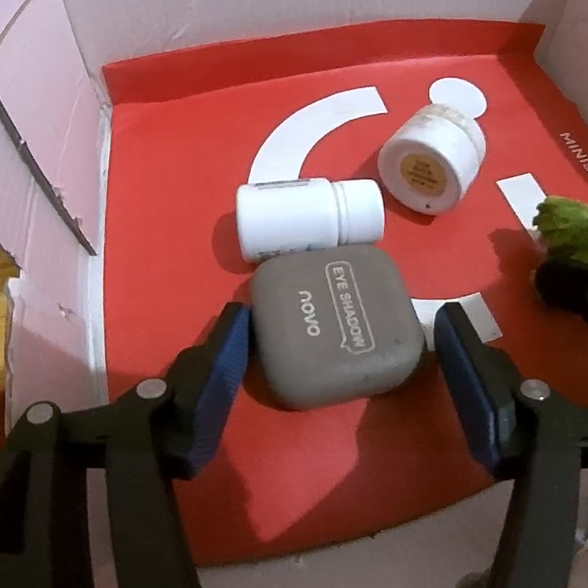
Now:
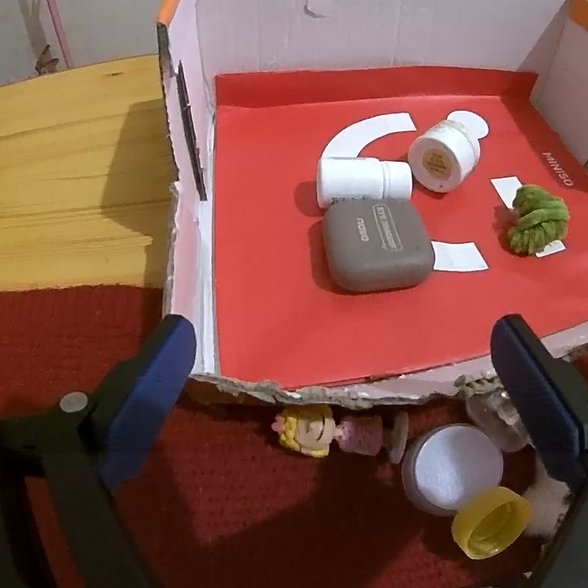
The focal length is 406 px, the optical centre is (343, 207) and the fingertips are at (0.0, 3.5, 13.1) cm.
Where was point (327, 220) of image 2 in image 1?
[257, 291]
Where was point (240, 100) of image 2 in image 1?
[141, 93]
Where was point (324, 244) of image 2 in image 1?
[255, 337]
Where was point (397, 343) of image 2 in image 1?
[371, 482]
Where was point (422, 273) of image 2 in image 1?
[406, 371]
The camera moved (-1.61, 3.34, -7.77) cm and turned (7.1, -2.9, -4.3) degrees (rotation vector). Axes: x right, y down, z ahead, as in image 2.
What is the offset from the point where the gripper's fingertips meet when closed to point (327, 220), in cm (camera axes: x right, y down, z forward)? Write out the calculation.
Same point in image 1: (257, 291)
Lens distortion: small
With the camera's turn undone = (257, 291) rotated by (-7.1, 2.9, 4.3) degrees = (268, 338)
Parallax in y = 338 - 220 = 118 px
Pixels from centre = 338 - 207 = 131 px
Depth = (focal length × move down - pixels from centre × move ahead) / parallax = (406 × 3.34 - 131 × (-7.77)) / 118 = (1356.04 - (-1017.87)) / 118 = 2373.91 / 118 = 20.1 cm
Right of the camera = (x - centre x) × depth / focal length = (327 - 343) × 20.1 / 406 = -0.8 cm
Down from the camera = (y - centre y) × depth / focal length = (220 - 207) × 20.1 / 406 = 0.6 cm
Offset = (right, down, depth) - fingertips = (-0.8, 0.6, 20.1) - (0.0, 3.5, 13.1) = (-0.8, -2.9, 7.0) cm
Between the fingers? no
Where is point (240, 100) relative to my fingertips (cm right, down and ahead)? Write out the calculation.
Same point in image 1: (141, 93)
Lens distortion: too large to triangulate
Estimated depth ≈ 26.8 cm
Right of the camera ≈ -7.1 cm
Down from the camera ≈ -7.5 cm
Offset = (right, down, depth) - fingertips = (-7.1, -7.5, 26.8) - (0.0, 3.5, 13.1) = (-7.1, -11.0, 13.7) cm
Between the fingers? no
